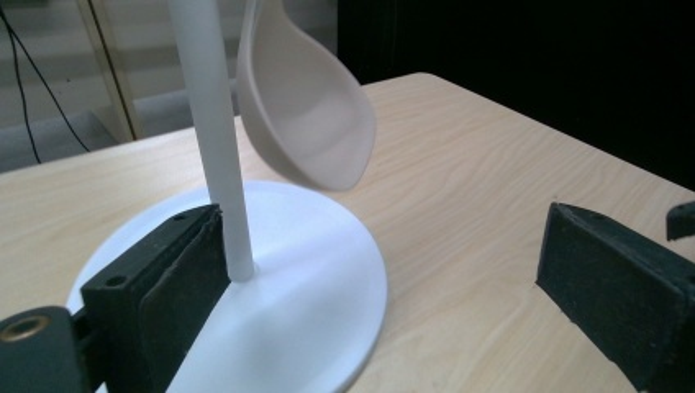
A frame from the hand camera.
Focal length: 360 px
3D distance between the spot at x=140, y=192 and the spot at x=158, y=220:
0.059 m
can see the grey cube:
no
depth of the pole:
0.171 m
